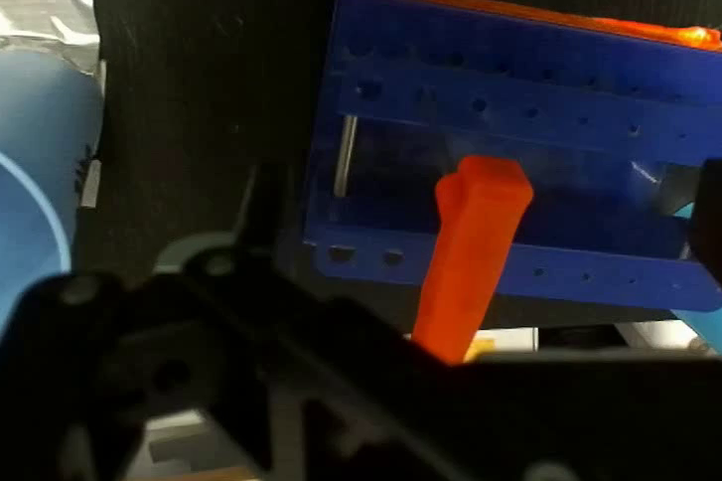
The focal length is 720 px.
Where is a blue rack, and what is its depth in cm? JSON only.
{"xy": [455, 83], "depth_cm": 26.3}
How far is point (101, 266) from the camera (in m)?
0.372
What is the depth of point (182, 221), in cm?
36.8
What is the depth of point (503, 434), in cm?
7.5
